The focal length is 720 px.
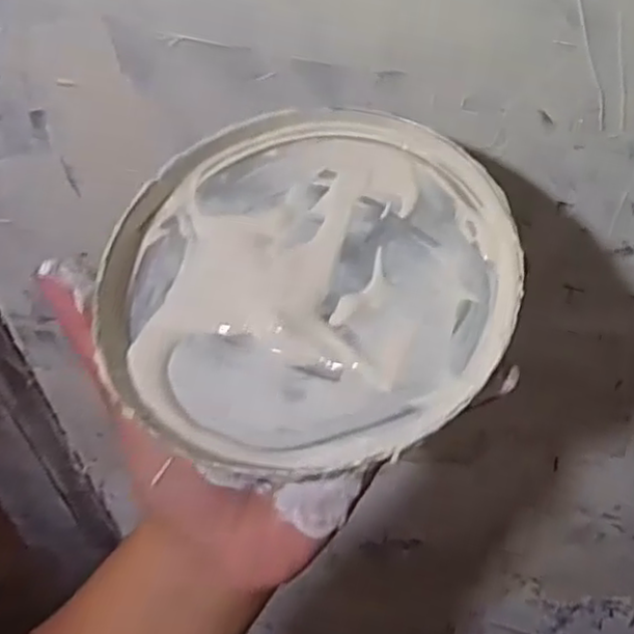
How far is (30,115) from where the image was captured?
1.240ft

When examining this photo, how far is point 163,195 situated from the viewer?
308 mm

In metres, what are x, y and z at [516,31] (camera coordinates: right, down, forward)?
(0.084, -0.123, 0.289)

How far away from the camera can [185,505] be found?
290mm

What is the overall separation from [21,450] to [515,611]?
0.45m

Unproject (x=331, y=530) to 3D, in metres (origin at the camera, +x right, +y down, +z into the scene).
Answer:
(0.008, 0.076, 0.291)

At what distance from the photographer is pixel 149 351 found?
0.924ft

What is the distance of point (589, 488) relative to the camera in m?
0.54

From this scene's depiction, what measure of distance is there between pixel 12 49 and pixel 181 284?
5.97 inches

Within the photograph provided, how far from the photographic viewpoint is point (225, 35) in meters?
0.32

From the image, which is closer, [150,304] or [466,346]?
[466,346]

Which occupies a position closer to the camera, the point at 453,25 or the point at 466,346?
the point at 466,346

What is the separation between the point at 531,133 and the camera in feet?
1.06

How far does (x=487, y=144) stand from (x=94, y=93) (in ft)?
0.62

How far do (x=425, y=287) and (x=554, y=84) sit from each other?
0.380 ft

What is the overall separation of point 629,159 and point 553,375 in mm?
169

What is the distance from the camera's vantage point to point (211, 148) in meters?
0.31

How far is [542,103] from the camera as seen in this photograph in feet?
1.02

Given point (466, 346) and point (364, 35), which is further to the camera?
point (364, 35)

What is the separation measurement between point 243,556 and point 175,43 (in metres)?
0.21

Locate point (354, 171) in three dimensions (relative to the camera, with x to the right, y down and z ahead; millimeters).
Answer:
(15, -61, 303)
